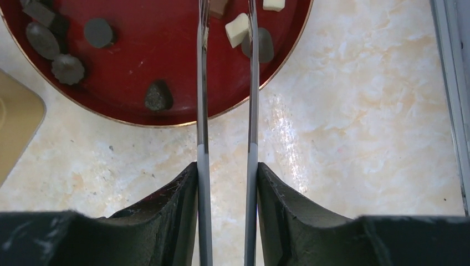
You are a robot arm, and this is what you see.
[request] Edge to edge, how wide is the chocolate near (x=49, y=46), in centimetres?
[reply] 2.5 cm
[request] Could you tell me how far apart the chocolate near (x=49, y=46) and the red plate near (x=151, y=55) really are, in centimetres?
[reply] 9.6 cm
